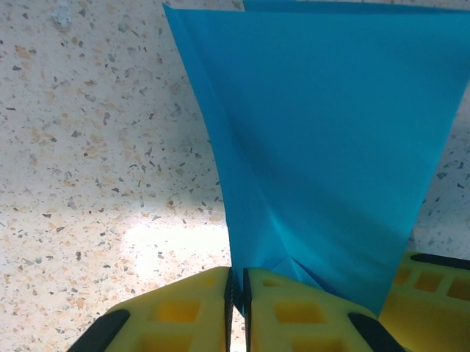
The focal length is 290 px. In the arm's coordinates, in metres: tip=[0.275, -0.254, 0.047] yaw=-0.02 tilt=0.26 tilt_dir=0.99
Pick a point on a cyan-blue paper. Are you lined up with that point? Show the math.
Cyan-blue paper: at (328, 106)
Spot straight below the gripper: (236, 270)
Error right in the picture ~ 0.040 m
Error up in the picture ~ 0.055 m
Picture right, in the arm's axes = (cos(yaw), sin(yaw)) = (cos(-0.02), sin(-0.02)) = (1.000, -0.020)
Picture up, in the arm's axes = (-sin(yaw), cos(yaw)) = (0.020, 1.000)
Move = error right * picture right + error up * picture up = 0.040 * (1.000, -0.020) + 0.055 * (0.020, 1.000) = (0.041, 0.054) m
New position = tip + move = (0.275, -0.254) + (0.041, 0.054) = (0.316, -0.200) m
Length of the move = sqrt(0.041**2 + 0.054**2) = 0.068 m
Lined up (within 0.02 m)? 0.068 >= 0.02, so no
